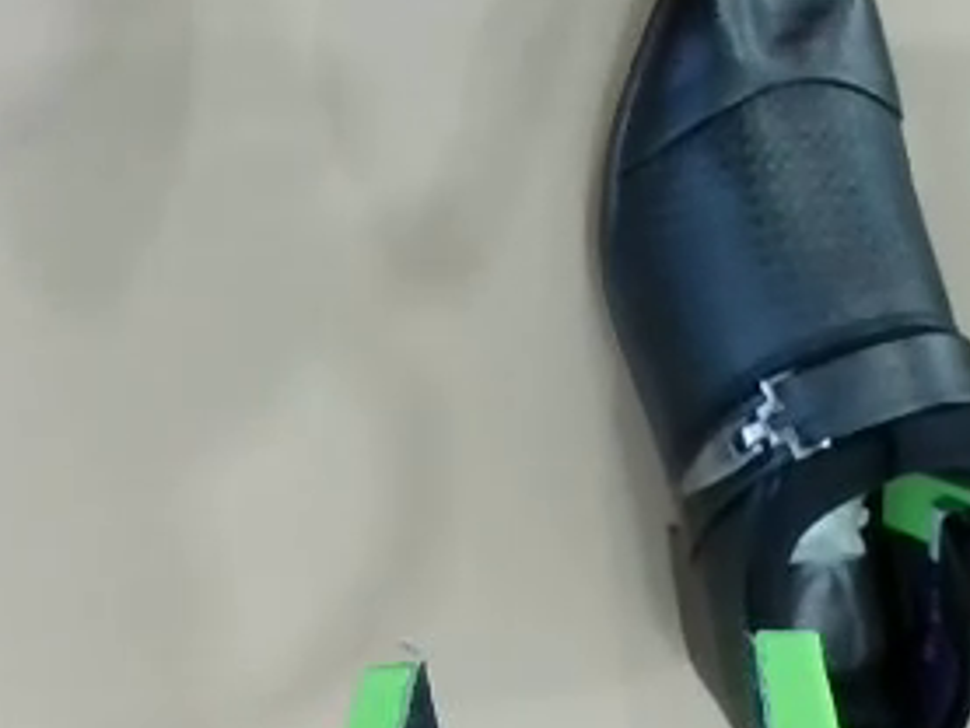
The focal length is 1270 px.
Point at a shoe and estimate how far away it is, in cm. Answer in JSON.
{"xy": [810, 386], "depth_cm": 34.7}
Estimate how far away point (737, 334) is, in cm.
35.8
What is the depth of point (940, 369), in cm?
34.6
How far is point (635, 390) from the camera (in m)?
0.42
